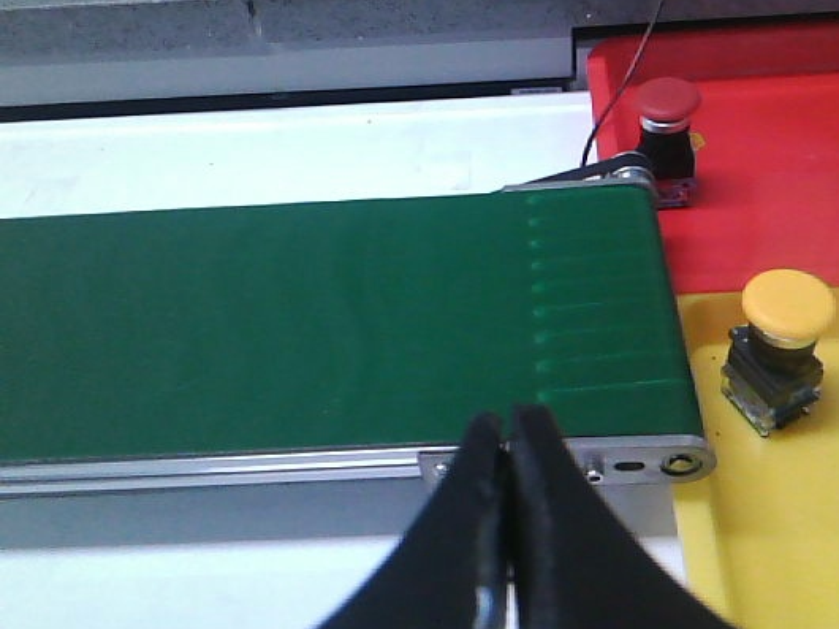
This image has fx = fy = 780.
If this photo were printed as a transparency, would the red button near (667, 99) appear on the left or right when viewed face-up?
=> right
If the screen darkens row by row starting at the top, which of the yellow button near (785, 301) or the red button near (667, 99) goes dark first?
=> the red button
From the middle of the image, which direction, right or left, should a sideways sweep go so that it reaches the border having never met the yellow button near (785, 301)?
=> left
